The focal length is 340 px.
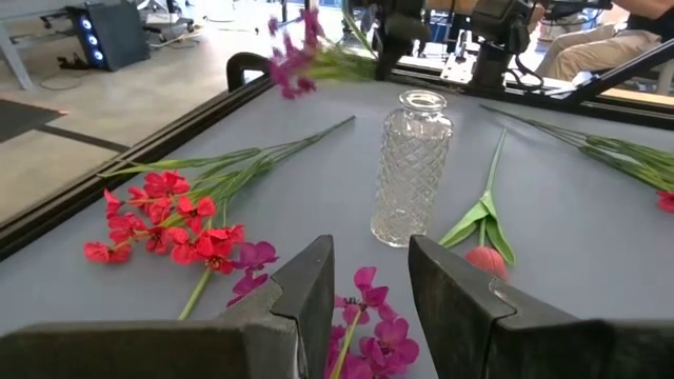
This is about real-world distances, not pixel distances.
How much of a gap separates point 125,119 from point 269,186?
2.192 m

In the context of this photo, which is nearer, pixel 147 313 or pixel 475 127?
pixel 147 313

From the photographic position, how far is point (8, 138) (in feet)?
6.134

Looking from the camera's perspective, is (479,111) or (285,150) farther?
(479,111)

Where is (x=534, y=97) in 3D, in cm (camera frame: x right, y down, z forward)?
(33.3, -16.3, 58.0)

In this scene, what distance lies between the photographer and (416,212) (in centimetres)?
29.0

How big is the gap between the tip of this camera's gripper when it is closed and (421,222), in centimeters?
20.2

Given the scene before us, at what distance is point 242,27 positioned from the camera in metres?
3.781

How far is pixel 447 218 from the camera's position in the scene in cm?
34.7

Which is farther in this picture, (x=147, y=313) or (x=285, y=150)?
(x=285, y=150)

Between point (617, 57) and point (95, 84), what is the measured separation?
3.435 metres

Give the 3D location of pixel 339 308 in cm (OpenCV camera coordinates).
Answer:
(-0.1, 8.8, 25.7)

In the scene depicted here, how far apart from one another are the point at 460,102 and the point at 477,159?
0.182 metres

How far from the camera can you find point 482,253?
27.6 cm

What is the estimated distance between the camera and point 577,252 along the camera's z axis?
1.041 ft

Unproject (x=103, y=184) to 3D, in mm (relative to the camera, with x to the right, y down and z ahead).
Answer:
(-244, -8, 348)

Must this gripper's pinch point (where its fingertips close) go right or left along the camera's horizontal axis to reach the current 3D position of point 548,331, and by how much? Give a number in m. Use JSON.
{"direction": "right", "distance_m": 0.017}

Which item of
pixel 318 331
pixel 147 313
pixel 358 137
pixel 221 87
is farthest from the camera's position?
pixel 221 87

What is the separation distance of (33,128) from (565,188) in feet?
8.550

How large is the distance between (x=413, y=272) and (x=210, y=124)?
443 mm

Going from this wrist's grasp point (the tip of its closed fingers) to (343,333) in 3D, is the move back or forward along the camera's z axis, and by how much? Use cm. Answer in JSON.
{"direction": "forward", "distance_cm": 10.3}

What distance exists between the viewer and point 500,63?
585 mm

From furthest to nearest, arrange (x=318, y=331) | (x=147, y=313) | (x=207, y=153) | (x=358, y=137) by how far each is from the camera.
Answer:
(x=358, y=137) → (x=207, y=153) → (x=147, y=313) → (x=318, y=331)

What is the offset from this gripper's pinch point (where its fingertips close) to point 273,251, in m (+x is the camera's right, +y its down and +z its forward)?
(-0.062, 0.026, 0.154)

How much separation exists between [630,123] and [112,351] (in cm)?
72.1

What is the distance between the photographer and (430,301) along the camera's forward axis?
8.7 cm

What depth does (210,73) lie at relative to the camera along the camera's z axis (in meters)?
2.803
